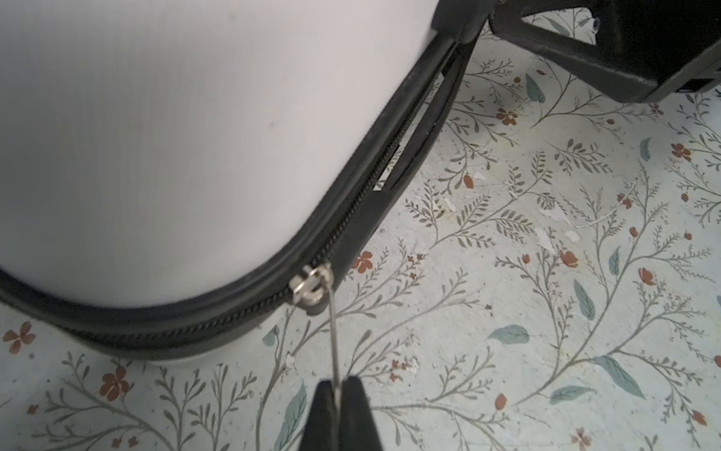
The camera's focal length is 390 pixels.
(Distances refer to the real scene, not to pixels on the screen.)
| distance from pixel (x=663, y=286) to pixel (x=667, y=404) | 7.4 cm |
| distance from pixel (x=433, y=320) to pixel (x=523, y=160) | 14.7 cm |
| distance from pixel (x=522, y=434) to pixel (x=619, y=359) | 8.3 cm |
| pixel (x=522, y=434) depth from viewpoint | 22.1 cm |
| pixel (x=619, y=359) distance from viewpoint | 25.4 cm |
